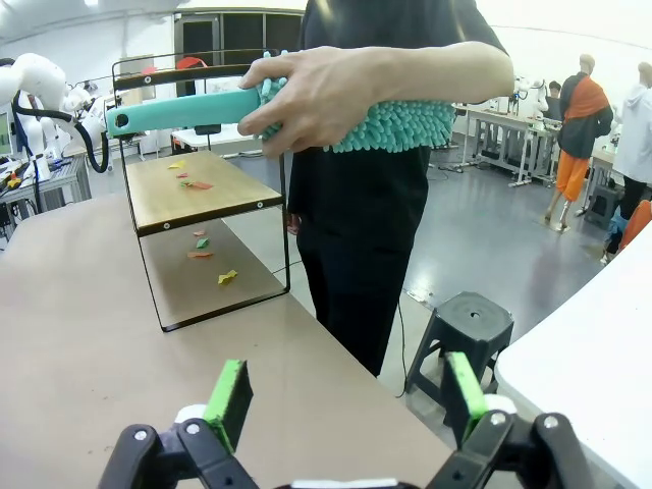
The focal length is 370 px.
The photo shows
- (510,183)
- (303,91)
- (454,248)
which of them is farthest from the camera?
(510,183)

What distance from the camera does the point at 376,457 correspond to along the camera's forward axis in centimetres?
32.1

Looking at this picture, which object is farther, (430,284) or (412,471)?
(430,284)

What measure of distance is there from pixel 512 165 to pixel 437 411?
4040 mm

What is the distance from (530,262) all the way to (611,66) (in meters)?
3.89

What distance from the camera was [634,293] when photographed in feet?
1.80

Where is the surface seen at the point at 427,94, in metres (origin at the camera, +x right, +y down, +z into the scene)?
(0.096, -0.148, 0.309)

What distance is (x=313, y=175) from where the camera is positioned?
28.65 inches

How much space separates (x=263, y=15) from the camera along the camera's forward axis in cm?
611.7

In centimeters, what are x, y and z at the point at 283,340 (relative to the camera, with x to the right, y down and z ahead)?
(-5.3, 11.6, 47.9)

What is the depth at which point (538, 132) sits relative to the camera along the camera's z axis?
3.58m

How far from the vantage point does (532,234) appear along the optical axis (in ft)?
9.07

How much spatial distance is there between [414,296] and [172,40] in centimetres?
609.9

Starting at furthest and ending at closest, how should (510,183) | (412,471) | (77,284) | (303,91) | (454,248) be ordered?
(510,183)
(454,248)
(77,284)
(412,471)
(303,91)

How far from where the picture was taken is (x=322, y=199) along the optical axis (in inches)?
28.54

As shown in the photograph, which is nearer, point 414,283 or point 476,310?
point 476,310

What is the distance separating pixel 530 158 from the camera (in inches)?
159.25

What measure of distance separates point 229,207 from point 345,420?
0.30 meters

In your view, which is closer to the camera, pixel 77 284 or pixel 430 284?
pixel 77 284

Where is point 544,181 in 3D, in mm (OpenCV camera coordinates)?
(2910, -945, 4167)

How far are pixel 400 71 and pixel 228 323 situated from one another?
1.295 feet

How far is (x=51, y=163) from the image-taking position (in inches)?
87.38

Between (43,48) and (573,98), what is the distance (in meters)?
7.08
